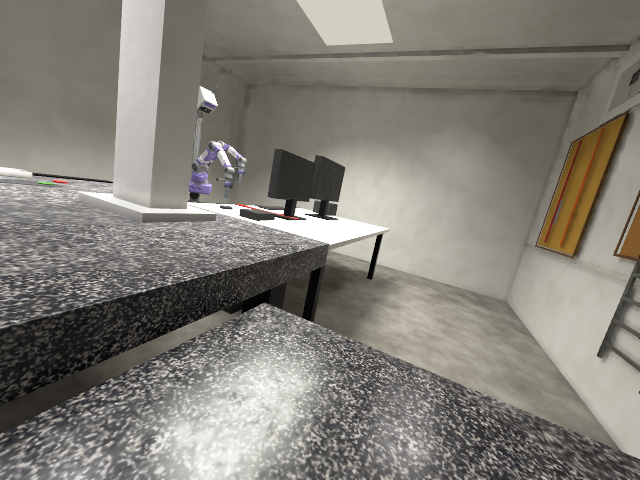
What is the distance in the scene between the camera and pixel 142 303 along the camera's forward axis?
1.703 ft

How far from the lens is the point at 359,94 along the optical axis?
4648 mm

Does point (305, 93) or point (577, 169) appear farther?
point (305, 93)

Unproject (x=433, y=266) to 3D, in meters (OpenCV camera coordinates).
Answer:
(1.895, 0.443, 4.383)

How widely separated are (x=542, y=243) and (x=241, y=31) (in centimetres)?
480.1

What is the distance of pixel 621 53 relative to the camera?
256.7 centimetres

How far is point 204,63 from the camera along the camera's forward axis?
465.0cm

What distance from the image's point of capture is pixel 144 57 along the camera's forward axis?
1091 mm

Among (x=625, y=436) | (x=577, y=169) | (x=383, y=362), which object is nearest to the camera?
(x=383, y=362)

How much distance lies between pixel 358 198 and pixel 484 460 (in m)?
4.547

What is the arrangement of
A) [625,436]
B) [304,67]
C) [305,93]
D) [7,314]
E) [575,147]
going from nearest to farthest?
1. [7,314]
2. [625,436]
3. [575,147]
4. [304,67]
5. [305,93]

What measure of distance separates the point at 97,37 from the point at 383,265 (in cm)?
515.6

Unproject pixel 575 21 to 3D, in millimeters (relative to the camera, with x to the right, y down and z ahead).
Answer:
(2311, -1977, 2374)

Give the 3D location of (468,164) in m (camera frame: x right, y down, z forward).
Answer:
(2.292, -1.165, 4.050)

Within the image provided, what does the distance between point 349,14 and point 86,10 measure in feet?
10.334

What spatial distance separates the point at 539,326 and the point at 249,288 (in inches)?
129.35

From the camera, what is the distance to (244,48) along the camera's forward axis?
4.081 m

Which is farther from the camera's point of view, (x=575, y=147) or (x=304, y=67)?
(x=304, y=67)

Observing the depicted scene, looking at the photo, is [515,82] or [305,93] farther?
[305,93]

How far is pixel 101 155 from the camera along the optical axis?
3.636m

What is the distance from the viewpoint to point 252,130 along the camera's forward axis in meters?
5.658

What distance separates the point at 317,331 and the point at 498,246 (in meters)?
4.238

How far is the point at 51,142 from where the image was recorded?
3.160 m
